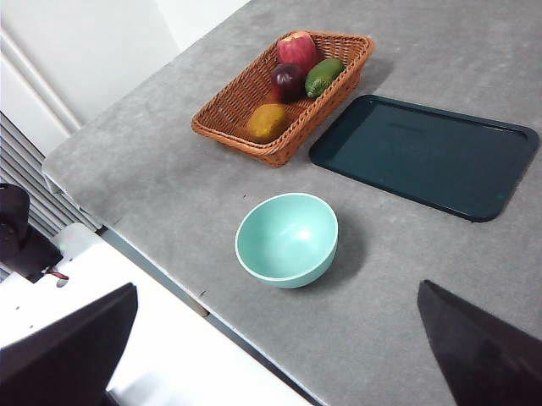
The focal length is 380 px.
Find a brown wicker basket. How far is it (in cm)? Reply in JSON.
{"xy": [221, 120], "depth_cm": 65.0}
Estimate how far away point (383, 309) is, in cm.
39.9
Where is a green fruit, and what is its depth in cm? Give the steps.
Location: (320, 76)
Endpoints: (306, 91), (338, 59)
Size in the image = √((338 − 306)² + (91 − 59)²) = 45 px
True size ≈ 7.3 cm
Distance = focal length × true size / size in the image = 380 × 7.3 / 45 = 61.6 cm
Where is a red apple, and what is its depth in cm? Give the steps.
Location: (296, 50)
Endpoints: (281, 63), (314, 45)
Size in the image = √((314 − 281)² + (63 − 45)²) = 38 px
True size ≈ 6.3 cm
Distance = focal length × true size / size in the image = 380 × 6.3 / 38 = 63.0 cm
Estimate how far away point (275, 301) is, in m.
0.440
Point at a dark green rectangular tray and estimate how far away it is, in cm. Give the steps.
Location: (458, 164)
Endpoints: (339, 118), (518, 180)
Size in the image = √((518 − 339)² + (180 − 118)²) = 189 px
True size ≈ 26.6 cm
Distance = focal length × true size / size in the image = 380 × 26.6 / 189 = 53.5 cm
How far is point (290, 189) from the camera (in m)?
0.548
